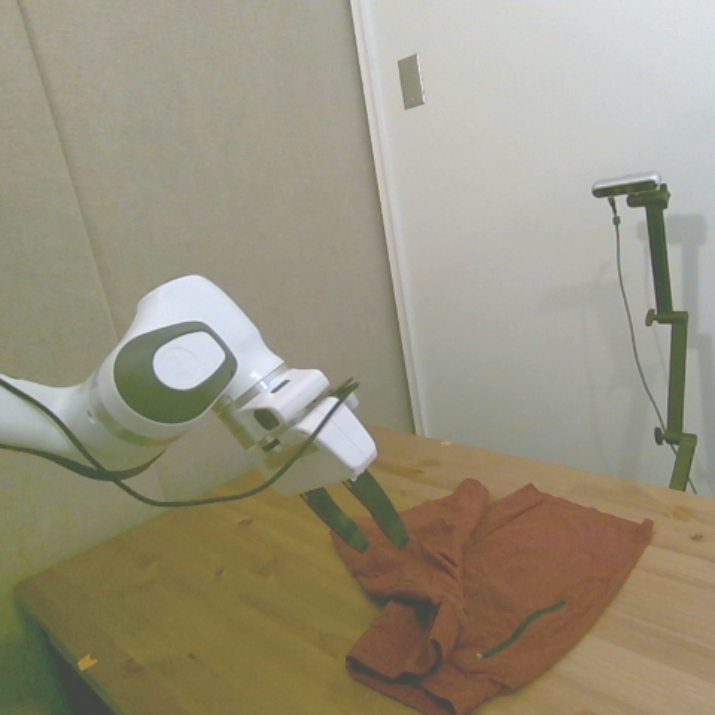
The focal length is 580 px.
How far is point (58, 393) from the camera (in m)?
0.543
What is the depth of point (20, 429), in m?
0.500
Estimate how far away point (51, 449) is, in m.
0.524
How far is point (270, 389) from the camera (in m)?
0.584
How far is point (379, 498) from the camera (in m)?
0.606
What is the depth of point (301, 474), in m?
0.628
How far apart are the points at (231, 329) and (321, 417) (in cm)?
13.1
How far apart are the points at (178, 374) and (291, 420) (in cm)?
11.1
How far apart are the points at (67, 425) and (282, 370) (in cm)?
19.6
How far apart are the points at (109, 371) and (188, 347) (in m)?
0.066
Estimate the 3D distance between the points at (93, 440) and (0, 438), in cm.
6.7
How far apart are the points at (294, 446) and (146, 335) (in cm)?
18.2
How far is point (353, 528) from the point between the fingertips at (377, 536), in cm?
4.3
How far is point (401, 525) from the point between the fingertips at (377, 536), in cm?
4.9
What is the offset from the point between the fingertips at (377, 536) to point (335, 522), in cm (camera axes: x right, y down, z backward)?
-5.0, -1.1, -1.9
